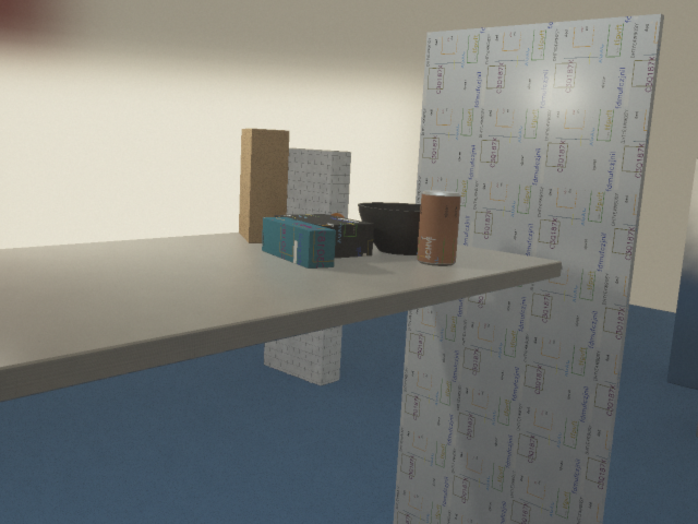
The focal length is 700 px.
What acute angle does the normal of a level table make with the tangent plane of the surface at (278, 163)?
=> 0 degrees
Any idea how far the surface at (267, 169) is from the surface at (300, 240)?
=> 253 mm
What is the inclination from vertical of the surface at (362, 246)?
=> 0 degrees
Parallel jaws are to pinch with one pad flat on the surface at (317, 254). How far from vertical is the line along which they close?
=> 90 degrees
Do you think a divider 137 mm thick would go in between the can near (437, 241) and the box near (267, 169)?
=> yep
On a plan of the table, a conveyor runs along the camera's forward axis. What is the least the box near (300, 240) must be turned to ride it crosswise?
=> 59 degrees
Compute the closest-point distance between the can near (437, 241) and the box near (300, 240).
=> 165 mm
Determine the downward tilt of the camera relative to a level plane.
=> 10 degrees
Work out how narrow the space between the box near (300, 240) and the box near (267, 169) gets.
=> 80 mm
